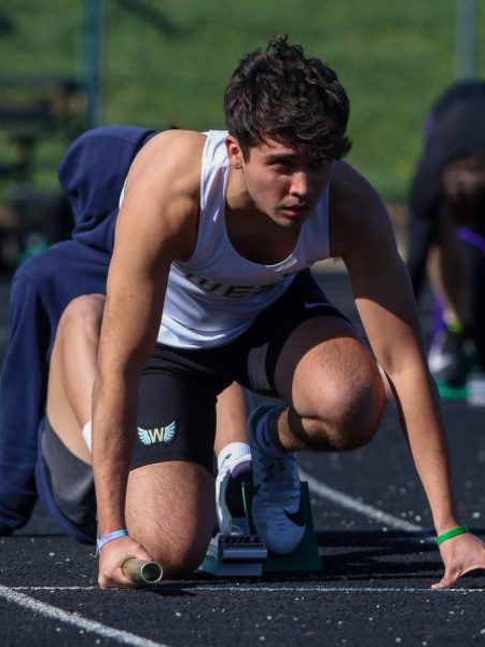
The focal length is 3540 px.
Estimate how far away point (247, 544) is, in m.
10.828
